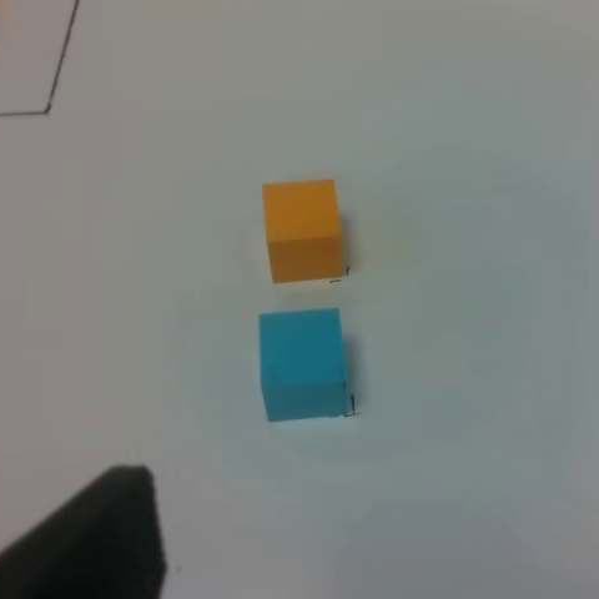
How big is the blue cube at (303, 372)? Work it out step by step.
Physical size ~ 5.2 cm
Edge pixels: (298, 312), (307, 417)
Size in pixels = sqrt((307 - 298)**2 + (417 - 312)**2) = 105 px
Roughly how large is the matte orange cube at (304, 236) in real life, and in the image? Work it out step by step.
Physical size ~ 5.4 cm
Edge pixels: (299, 182), (308, 279)
Size in pixels = sqrt((308 - 299)**2 + (279 - 182)**2) = 97 px
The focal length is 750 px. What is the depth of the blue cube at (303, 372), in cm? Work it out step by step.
Distance = focal length * physical size / size in pixels = 750 * 5.2 / 105 = 37.1 cm
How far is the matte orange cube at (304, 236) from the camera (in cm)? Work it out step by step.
Distance = focal length * physical size / size in pixels = 750 * 5.4 / 97 = 41.8 cm
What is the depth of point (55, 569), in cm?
9.3
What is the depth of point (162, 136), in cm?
48.8
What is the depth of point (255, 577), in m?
0.336
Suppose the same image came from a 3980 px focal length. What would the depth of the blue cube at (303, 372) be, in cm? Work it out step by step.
Distance = focal length * physical size / size in pixels = 3980 * 5.2 / 105 = 197.1 cm
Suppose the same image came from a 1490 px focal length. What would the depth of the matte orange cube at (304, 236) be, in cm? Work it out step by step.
Distance = focal length * physical size / size in pixels = 1490 * 5.4 / 97 = 82.9 cm
